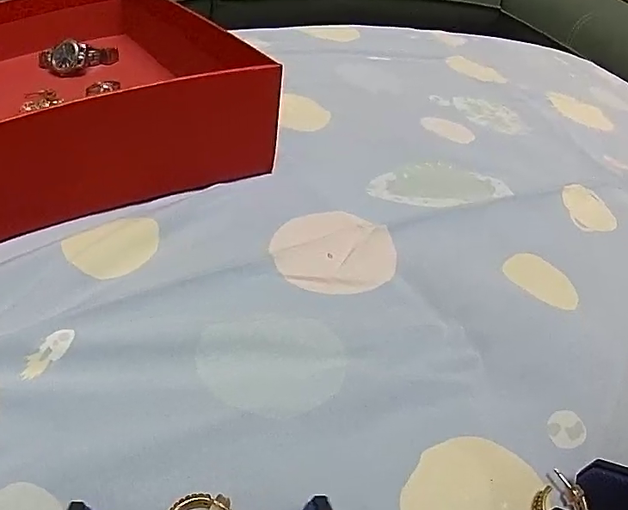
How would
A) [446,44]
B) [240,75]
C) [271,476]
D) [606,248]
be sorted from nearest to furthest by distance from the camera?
[271,476] < [240,75] < [606,248] < [446,44]

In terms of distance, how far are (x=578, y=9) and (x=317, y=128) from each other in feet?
3.364

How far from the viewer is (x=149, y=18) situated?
12.41 inches

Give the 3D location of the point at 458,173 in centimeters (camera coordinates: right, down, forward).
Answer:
(7.1, -4.2, 25.4)

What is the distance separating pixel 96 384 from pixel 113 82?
212 millimetres

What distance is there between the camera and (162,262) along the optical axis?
17.6 centimetres

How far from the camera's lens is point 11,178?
164 mm

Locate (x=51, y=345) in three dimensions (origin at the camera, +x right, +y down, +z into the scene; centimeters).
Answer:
(-7.8, 2.5, 14.3)

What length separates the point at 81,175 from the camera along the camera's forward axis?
0.180m

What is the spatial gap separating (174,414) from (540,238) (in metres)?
0.174

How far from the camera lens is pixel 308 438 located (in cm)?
13.2

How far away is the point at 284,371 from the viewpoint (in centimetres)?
14.8

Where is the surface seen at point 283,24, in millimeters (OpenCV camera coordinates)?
(-36, -426, 918)

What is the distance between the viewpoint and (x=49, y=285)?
161mm

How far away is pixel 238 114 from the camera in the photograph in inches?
7.91

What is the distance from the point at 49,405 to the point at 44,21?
32.0 centimetres

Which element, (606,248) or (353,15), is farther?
(353,15)

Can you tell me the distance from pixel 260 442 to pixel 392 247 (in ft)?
0.316

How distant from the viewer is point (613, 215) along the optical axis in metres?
0.259

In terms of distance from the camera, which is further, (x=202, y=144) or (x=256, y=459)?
(x=202, y=144)

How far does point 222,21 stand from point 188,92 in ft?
2.610

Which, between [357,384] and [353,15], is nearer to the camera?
[357,384]

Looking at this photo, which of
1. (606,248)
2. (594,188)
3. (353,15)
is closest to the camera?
(606,248)
